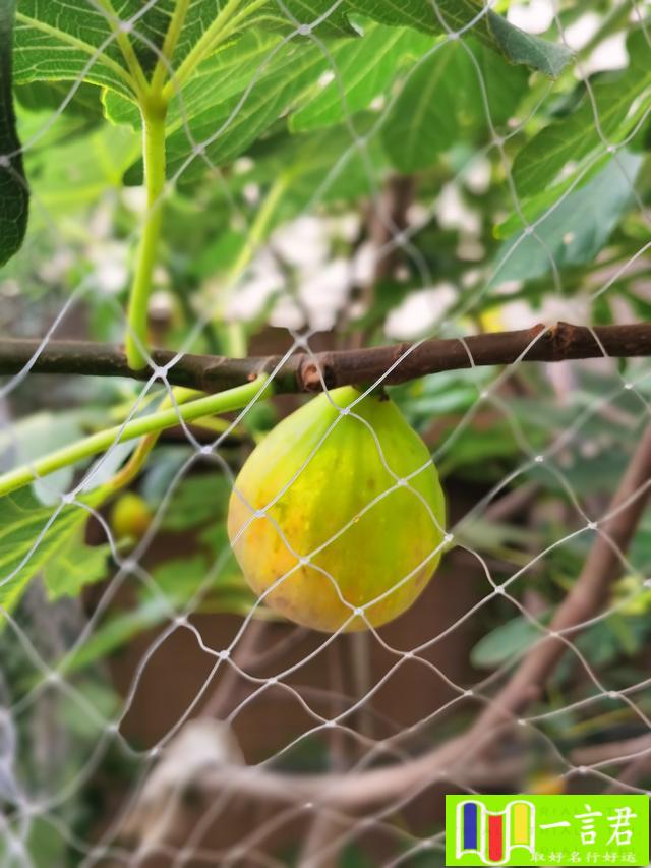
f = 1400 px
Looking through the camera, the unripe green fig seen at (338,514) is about 29.3 cm away.
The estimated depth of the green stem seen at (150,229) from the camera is 30.3 cm.
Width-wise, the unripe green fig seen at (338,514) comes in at 4.5 cm.
